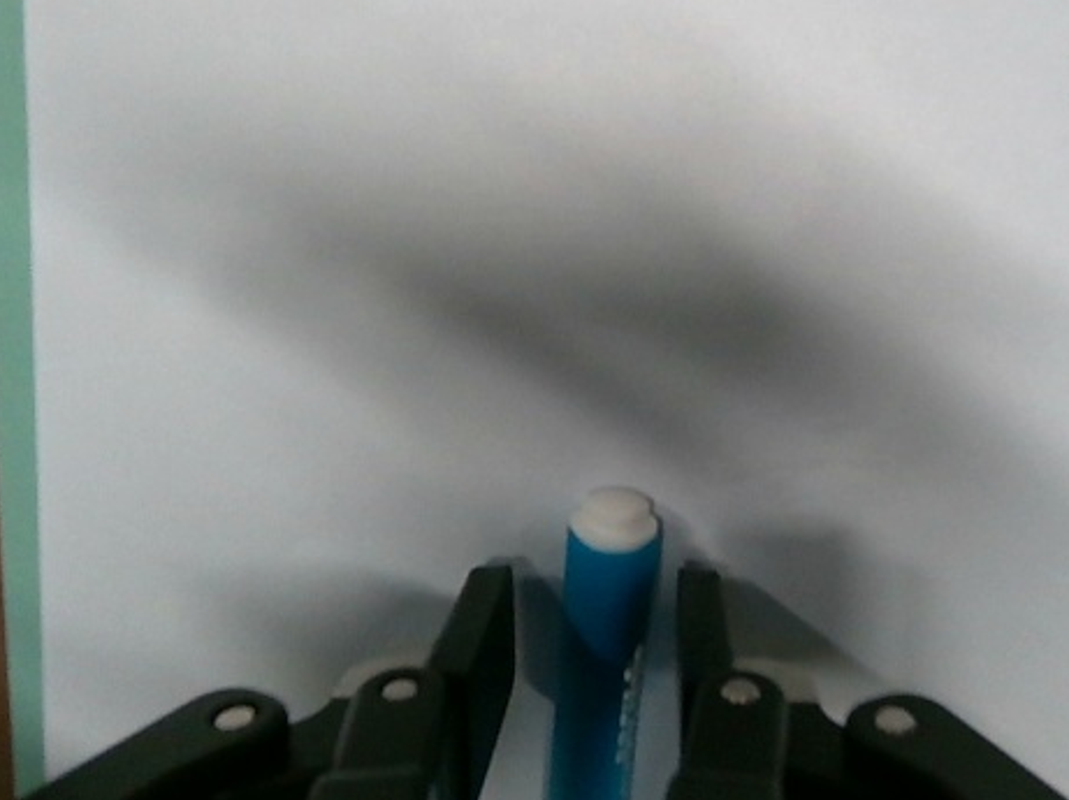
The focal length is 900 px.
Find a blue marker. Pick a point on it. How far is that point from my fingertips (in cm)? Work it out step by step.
Where the fingertips would meet: pixel (600, 627), depth ≈ 16.4 cm
Blue marker: pixel (615, 539), depth ≈ 15.0 cm
Ahead = object depth − fingertip depth = 15.0 − 16.4 = -1.4 cm
Right of the fingertips ≈ 0.3 cm
Down from the fingertips ≈ -2.0 cm
Straight-line distance = √(ahead² + right² + down²) = √((-1.4)² + 0.3² + (-2.0)²) = 2.5 cm
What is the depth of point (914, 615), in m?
0.164
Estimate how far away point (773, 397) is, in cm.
15.7
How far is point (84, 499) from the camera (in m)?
0.163
